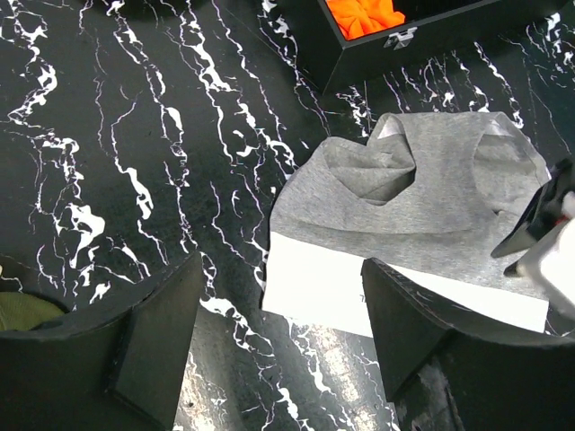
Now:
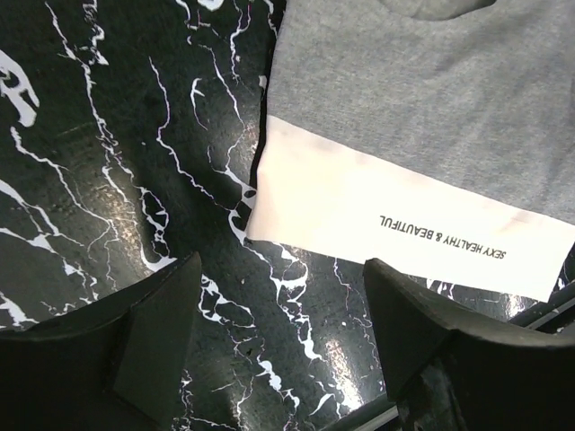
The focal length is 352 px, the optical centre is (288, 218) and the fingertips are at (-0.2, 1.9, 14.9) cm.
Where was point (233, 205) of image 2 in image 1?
[256, 263]
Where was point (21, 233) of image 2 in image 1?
[132, 278]
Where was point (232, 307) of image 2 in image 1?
[257, 338]
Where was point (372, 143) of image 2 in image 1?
[343, 244]
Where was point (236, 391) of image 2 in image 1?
[261, 415]
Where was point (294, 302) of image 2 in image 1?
[303, 337]
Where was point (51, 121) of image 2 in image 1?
[157, 216]
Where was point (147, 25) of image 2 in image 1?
[210, 166]
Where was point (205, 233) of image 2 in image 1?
[238, 282]
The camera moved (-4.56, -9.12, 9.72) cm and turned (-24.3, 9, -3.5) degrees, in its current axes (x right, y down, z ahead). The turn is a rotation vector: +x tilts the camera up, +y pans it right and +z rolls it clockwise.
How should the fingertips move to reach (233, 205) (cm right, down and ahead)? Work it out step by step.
Match in image 1: (256, 263)
Lens distortion: small
Without the rotation = (256, 263) rotated by (24.3, -9, 3.5) degrees = (198, 105)
Disparity in y = 105 - 205 = -100 px
Pixels from centre = 105 - 218 = -113 px
Depth = (focal length * move down - pixels from centre * move ahead) / disparity = (352 * (-9.12) - (-113) * 9.72) / (-100) = (-3210.24 - (-1098.36)) / (-100) = -2111.88 / (-100) = 21.1 cm
Right of the camera = (x - centre x) * depth / focal length = (233 - 288) * 21.1 / 352 = -3.3 cm
Down from the camera = (y - centre y) * depth / focal length = (205 - 218) * 21.1 / 352 = -0.8 cm
From the fingertips = (right, down, depth) - fingertips = (-3.3, -0.8, 21.1) - (-0.2, 1.9, 14.9) = (-3.1, -2.7, 6.2) cm
Would closing now pinch that exact spot? no
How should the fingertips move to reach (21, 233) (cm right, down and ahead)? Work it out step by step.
Match in image 1: (132, 278)
Lens distortion: small
Without the rotation = (132, 278) rotated by (24.3, -9, 3.5) degrees = (55, 112)
Disparity in y = 112 - 233 = -121 px
Pixels from centre = 112 - 218 = -106 px
Depth = (focal length * move down - pixels from centre * move ahead) / disparity = (352 * (-9.12) - (-106) * 9.72) / (-121) = (-3210.24 - (-1030.32)) / (-121) = -2179.92 / (-121) = 18.0 cm
Right of the camera: about -13.9 cm
Down from the camera: about 0.7 cm
From the fingertips = (right, down, depth) - fingertips = (-13.9, 0.7, 18.0) - (-0.2, 1.9, 14.9) = (-13.7, -1.2, 3.1) cm
Would closing now pinch that exact spot? no
